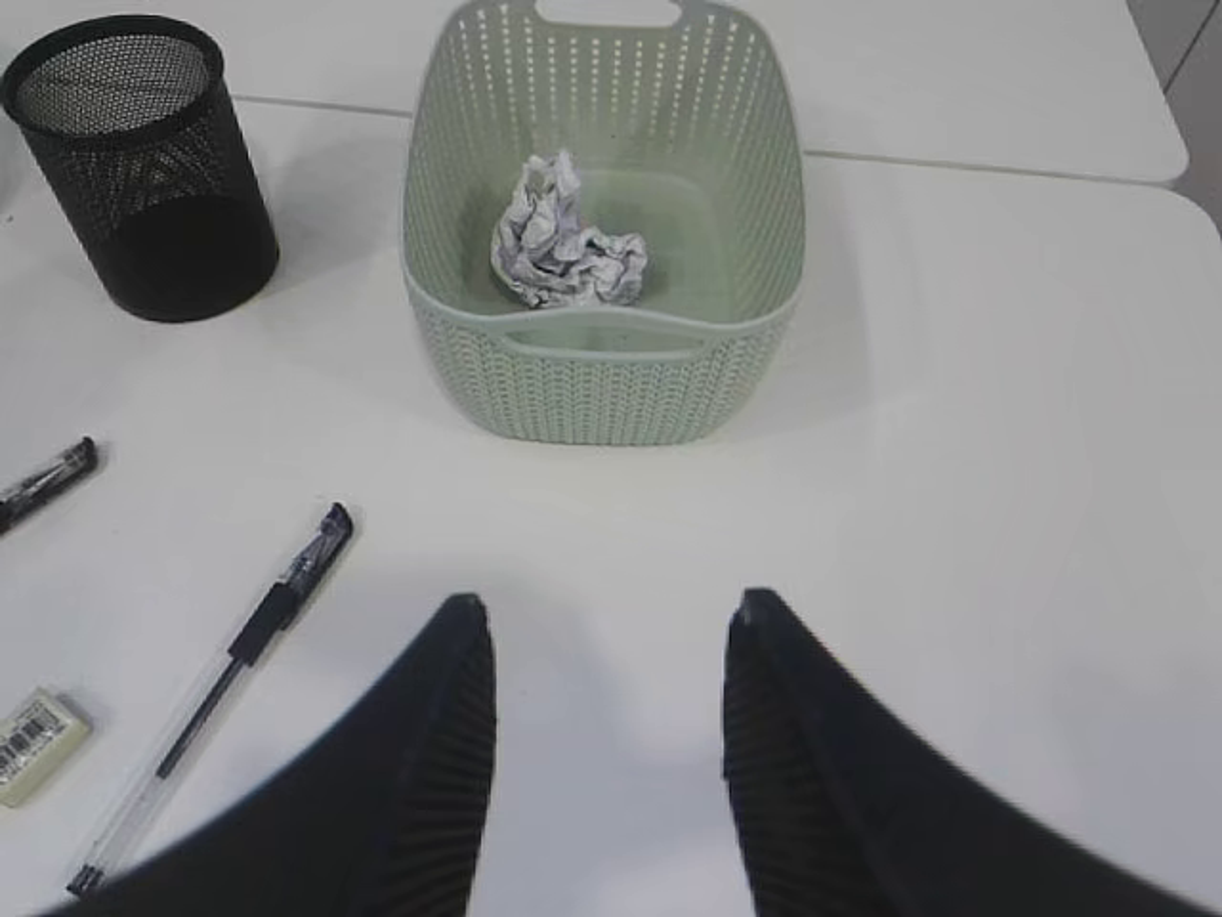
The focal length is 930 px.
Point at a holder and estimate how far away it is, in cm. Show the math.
Pixel: (144, 161)
Edges: (64, 215), (236, 118)
Size in the image = √((236 − 64)² + (215 − 118)²) = 197 px
True size ≈ 8.0 cm
Depth = focal length × true size ÷ size in the image = 930 × 8.0 ÷ 197 = 37.8 cm
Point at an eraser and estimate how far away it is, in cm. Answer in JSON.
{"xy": [35, 742], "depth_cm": 31.0}
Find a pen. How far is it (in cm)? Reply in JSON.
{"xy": [212, 698], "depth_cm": 32.7}
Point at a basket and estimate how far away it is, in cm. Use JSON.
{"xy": [606, 365], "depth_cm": 33.3}
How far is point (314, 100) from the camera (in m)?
0.535
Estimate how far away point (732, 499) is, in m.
0.387
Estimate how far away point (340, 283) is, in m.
0.453
